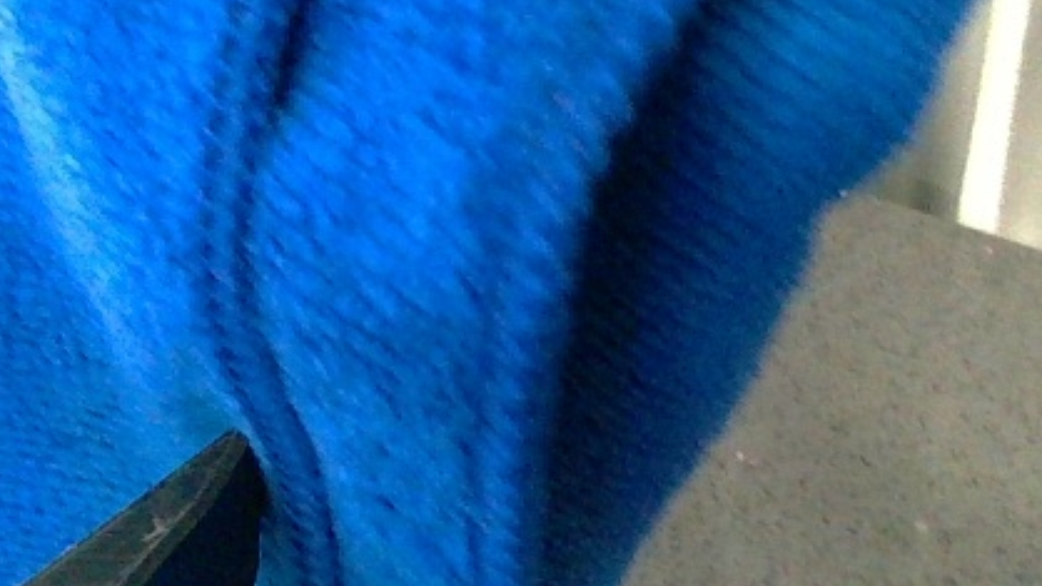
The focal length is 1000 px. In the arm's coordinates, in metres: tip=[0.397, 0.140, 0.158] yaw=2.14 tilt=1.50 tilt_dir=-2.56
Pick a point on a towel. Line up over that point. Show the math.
Towel: at (402, 130)
Spot straight below the gripper: (650, 464)
Gap right in the picture ≈ -0.015 m
Gap up in the picture ≈ -0.005 m, ignoring height (the point only appears above the landing spot because of the viewpoint)
Picture right, in the arm's axes = (cos(yaw), sin(yaw)) = (cos(2.14), sin(2.14)) = (-0.539, 0.842)
Picture up, in the arm's axes = (-sin(yaw), cos(yaw)) = (-0.842, -0.539)
Move = gap right · picture right + gap up · picture up = -0.015 · (-0.539, 0.842) + (-0.005) · (-0.842, -0.539) = (0.012, -0.010) m
Target = tip + move = (0.397, 0.140) + (0.012, -0.010) = (0.409, 0.130) m
Distance to move = √(0.012² + (-0.010)²) = 0.016 m
Lined up to begin with (within 0.02 m)? 0.016 < 0.02, so yes
